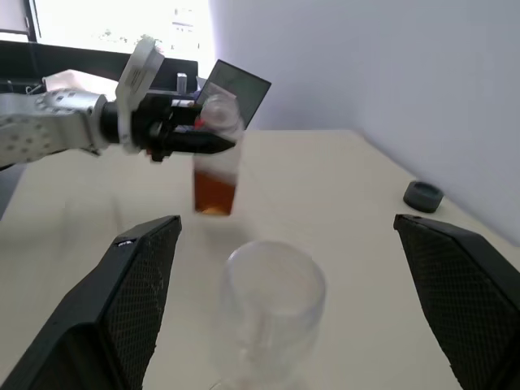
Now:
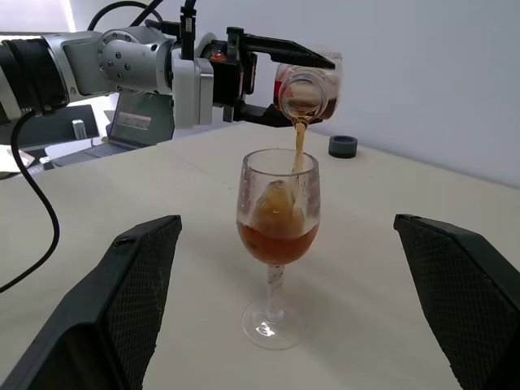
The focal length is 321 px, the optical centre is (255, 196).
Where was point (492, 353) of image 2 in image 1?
on the gripper
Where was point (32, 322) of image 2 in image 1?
[14, 299]
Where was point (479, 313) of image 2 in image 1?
on the gripper
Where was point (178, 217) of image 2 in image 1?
on the gripper
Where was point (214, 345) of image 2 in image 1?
out of view
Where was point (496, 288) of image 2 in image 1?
on the gripper
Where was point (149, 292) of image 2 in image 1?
on the gripper
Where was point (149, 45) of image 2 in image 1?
moved
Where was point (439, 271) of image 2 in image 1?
on the gripper
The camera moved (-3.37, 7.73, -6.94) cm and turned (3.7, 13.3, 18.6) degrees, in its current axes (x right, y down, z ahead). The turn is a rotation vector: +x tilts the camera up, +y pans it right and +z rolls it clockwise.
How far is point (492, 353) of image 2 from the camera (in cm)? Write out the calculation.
In image 1: it moves with the camera, so can't triangulate
Depth ≈ 6.2 cm
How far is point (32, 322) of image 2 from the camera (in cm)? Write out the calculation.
In image 1: (14, 299)
Lens distortion: small
Without the rotation = (14, 299) rotated by (-3.7, -13.3, -18.6) degrees = (-73, 455)
Shift in y = 455 − 322 = 133 px
Pixels from centre = 455 − 196 = 259 px
Depth = (focal length × move down − pixels from centre × move ahead) / shift = (321 × 7.73 − 259 × (-6.94)) / 133 = (2481.33 − (-1797.46)) / 133 = 4278.79 / 133 = 32.2 cm
